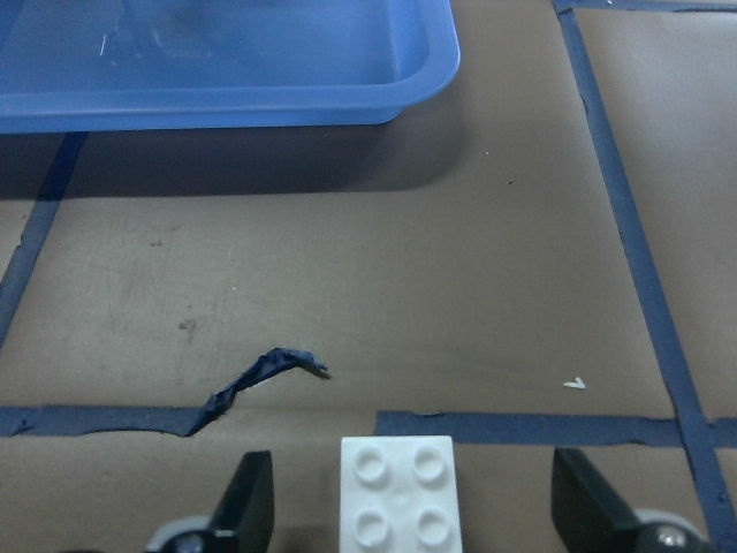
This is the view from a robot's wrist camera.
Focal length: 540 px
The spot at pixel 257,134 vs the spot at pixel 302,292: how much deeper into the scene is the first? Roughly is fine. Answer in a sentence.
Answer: How much farther the spot at pixel 257,134 is than the spot at pixel 302,292 from the camera: 4 cm.
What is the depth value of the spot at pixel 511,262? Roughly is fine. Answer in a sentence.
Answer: The z-distance from the camera to the spot at pixel 511,262 is 21 cm.
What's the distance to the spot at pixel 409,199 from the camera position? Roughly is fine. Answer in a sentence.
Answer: The scene depth at the spot at pixel 409,199 is 22 cm.
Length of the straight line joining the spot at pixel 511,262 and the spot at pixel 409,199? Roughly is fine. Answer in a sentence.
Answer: The estimated distance from the spot at pixel 409,199 to the spot at pixel 511,262 is 5 cm.
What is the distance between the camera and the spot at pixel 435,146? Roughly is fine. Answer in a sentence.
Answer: The spot at pixel 435,146 lies at roughly 24 cm from the camera.
